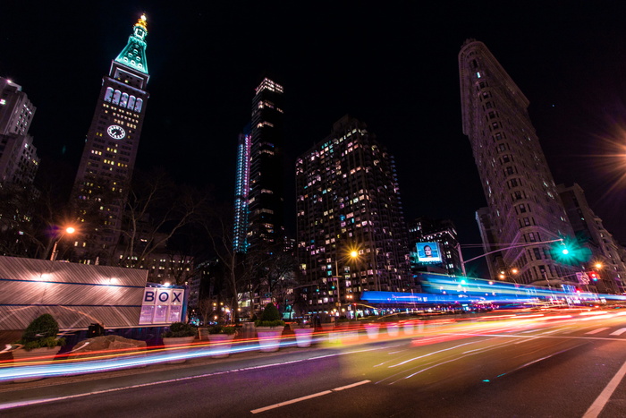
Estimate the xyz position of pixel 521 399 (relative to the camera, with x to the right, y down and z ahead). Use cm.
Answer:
(413, 377, 534)

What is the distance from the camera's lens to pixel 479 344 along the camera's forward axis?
13039 mm

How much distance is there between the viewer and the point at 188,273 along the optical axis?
3591 cm

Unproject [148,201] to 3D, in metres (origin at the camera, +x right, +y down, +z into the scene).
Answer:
(-17.18, -0.75, 28.28)

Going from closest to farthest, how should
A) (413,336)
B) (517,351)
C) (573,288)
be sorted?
(517,351) < (413,336) < (573,288)

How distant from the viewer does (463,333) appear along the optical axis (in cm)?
1883

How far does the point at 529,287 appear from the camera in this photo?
66438 mm

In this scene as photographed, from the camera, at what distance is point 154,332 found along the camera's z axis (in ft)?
68.2

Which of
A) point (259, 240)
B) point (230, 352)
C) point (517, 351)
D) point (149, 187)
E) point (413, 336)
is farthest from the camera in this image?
point (259, 240)

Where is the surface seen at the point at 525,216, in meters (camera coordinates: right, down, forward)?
(57.36, 1.93, 72.94)

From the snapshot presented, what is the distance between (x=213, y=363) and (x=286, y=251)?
5011cm

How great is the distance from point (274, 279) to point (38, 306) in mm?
39622

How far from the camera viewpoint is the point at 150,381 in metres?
7.90

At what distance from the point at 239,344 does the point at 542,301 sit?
77.7m

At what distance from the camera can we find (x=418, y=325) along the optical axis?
989 inches

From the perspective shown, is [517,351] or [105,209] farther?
[105,209]

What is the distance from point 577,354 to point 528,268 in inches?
3110

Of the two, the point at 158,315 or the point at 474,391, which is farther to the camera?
the point at 158,315

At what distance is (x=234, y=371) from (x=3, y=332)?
1622 cm

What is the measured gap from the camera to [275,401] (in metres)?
5.76

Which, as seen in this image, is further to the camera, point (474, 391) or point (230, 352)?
point (230, 352)

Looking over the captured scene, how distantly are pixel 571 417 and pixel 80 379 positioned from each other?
1235 cm

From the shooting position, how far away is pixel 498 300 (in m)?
68.4
